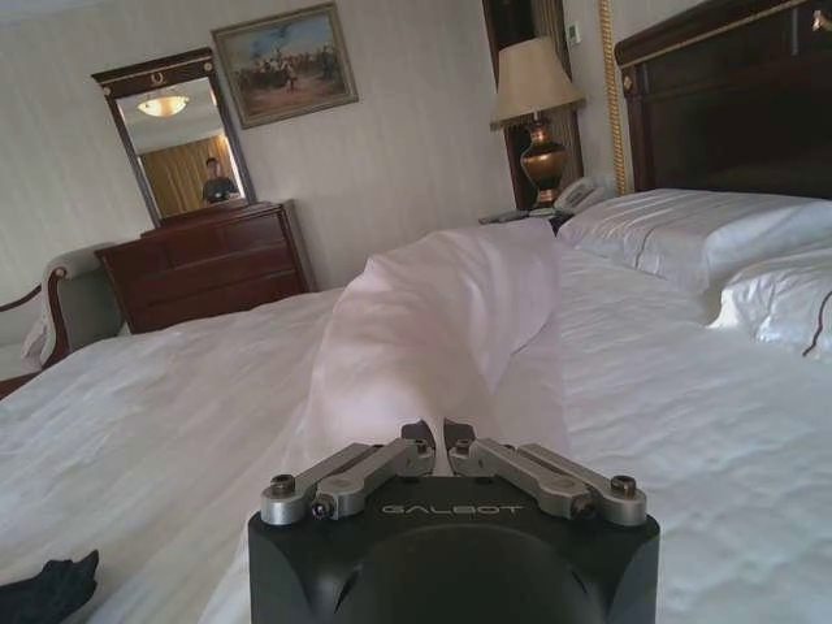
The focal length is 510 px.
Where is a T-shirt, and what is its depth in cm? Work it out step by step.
Position in the image: (217, 189)
Endpoints: (203, 192), (234, 186)
Size in the image = √((234 − 203)² + (192 − 186)²) = 32 px
Physical size ≈ 20.7 cm
Distance from the camera = focal length × physical size / size in the image = 510 × 20.7 / 32 = 329.9 cm
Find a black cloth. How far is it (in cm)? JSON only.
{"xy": [44, 598], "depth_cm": 57.2}
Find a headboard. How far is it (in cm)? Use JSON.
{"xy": [729, 81], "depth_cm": 136.5}
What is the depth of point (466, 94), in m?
3.416
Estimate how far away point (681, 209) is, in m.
1.370
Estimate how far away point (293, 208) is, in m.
3.503
